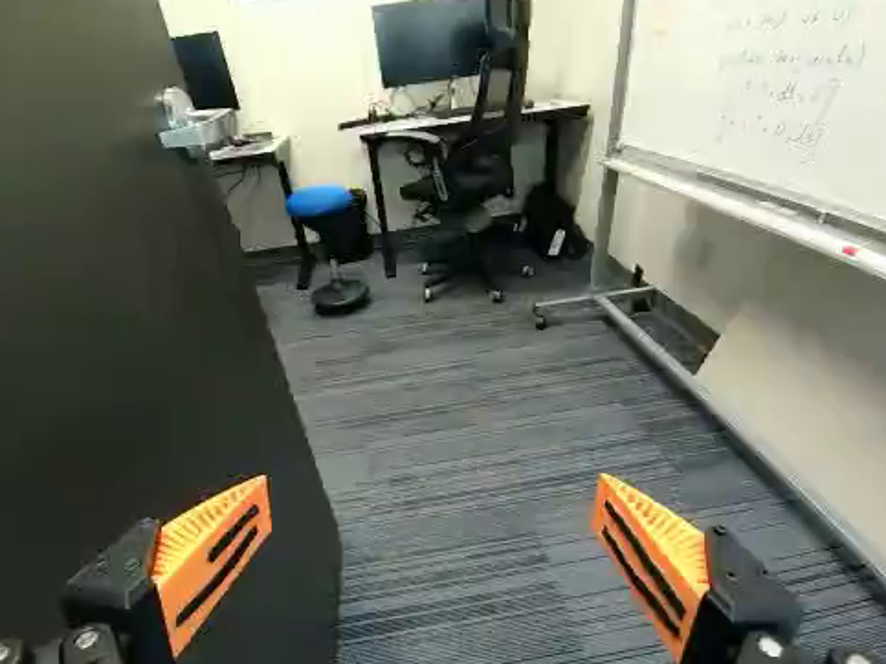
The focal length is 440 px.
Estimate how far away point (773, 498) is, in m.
1.176
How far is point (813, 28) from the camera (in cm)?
82.9
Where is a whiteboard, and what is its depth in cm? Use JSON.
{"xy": [813, 63], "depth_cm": 84.2}
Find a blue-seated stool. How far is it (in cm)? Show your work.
Location: (332, 210)
Endpoints: (324, 186), (339, 312)
Apparent size = √((339 - 324)² + (312 - 186)²) = 127 px
Actual size ≈ 60.8 cm
Depth = focal length × actual size / apparent size = 440 × 60.8 / 127 = 210.6 cm
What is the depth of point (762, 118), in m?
0.982
